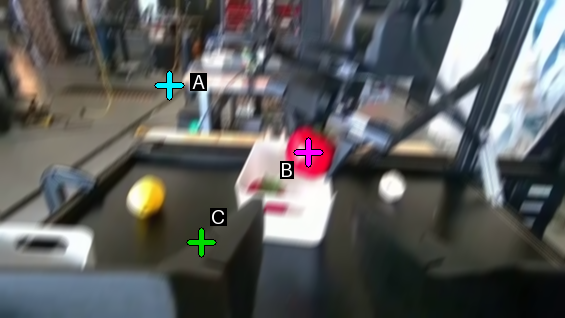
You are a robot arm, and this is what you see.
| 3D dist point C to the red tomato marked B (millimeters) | 286 |
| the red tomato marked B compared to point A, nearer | red tomato marked B |
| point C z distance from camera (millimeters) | 69 |
